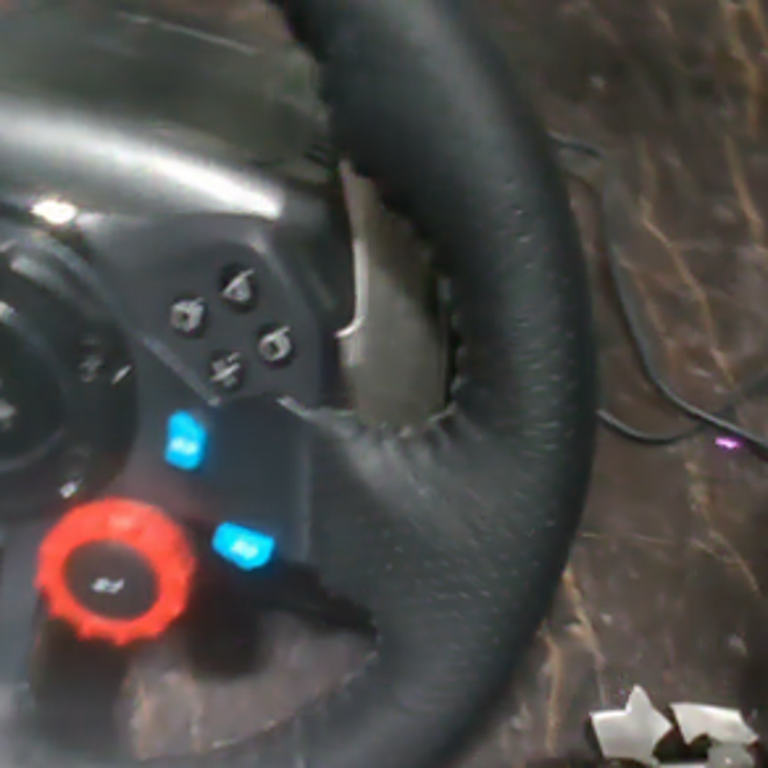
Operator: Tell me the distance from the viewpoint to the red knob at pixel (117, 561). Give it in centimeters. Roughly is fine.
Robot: 28
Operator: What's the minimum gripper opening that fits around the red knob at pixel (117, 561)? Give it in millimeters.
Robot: 37
